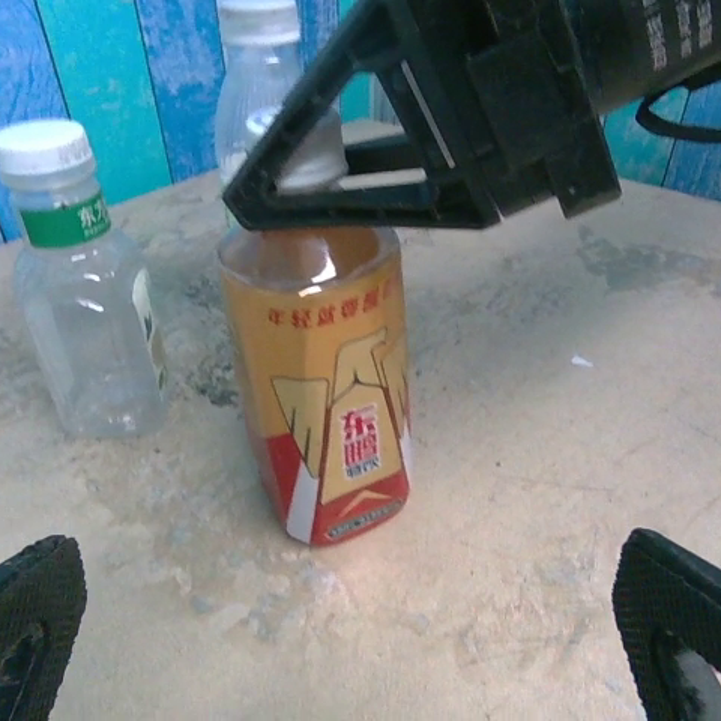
Which of the round white cap @ [32, 146] or the labelled bottle @ [81, 278] leaves more empty space between itself and the top of the image? -> the labelled bottle
Is a rightward sweep from the image centre the one that risks meeting the round white cap @ [32, 146]? -> no
